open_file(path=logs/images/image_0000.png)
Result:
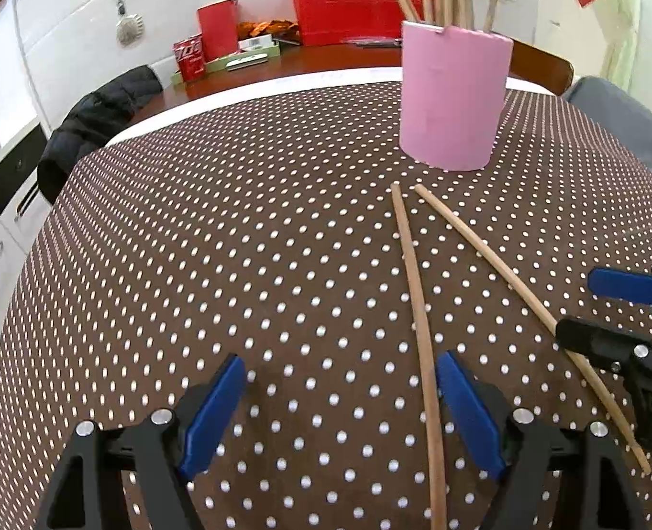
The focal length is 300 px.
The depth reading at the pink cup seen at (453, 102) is 0.160 metres.
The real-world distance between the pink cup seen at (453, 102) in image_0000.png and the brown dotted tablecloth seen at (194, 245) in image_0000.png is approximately 0.192 metres.
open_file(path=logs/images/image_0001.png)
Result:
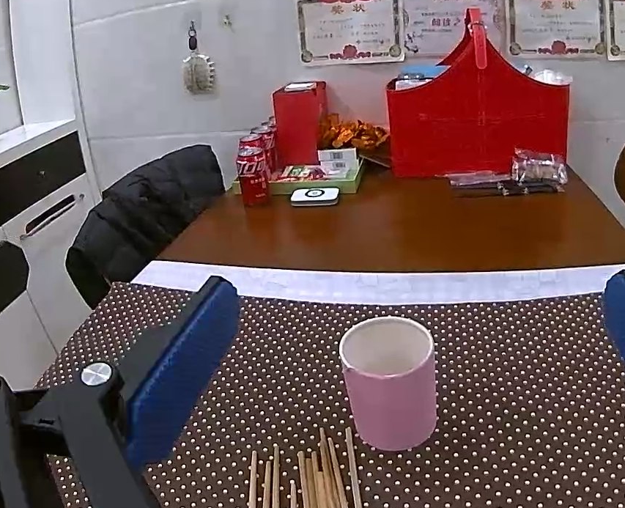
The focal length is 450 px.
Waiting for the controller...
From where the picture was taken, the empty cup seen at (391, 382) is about 0.343 metres away.
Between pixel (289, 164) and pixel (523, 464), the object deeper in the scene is pixel (289, 164).
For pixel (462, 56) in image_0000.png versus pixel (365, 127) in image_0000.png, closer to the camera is pixel (462, 56) in image_0000.png.
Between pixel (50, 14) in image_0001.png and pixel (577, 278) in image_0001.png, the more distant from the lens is pixel (50, 14) in image_0001.png.
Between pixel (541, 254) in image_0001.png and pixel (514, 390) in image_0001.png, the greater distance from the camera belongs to pixel (541, 254) in image_0001.png.
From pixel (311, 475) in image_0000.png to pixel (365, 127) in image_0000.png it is 0.267 metres.
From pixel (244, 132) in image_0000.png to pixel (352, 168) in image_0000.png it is 0.135 metres.
